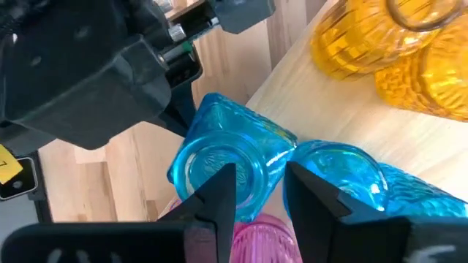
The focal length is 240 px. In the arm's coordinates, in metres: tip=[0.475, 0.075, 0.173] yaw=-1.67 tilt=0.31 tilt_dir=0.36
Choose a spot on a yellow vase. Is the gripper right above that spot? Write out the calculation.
Yellow vase: pixel (371, 31)
Going straight down, the gripper lands at: (263, 162)
Offset right in the image ≈ 0.061 m
Offset up in the image ≈ 0.074 m
Image right, in the arm's axes = (cos(yaw), sin(yaw)) = (cos(-1.67), sin(-1.67)) = (-0.099, -0.995)
Image up, in the arm's axes = (-sin(yaw), cos(yaw)) = (0.995, -0.099)
Move = offset right × image right + offset up × image up = 0.061 × (-0.099, -0.995) + 0.074 × (0.995, -0.099) = (0.068, -0.068) m
Goal = tip + move = (0.475, 0.075) + (0.068, -0.068) = (0.543, 0.007) m
Length of the move = √(0.068² + (-0.068)²) = 0.096 m
Lined up (within 0.02 m)? 0.096 ≥ 0.02, so no
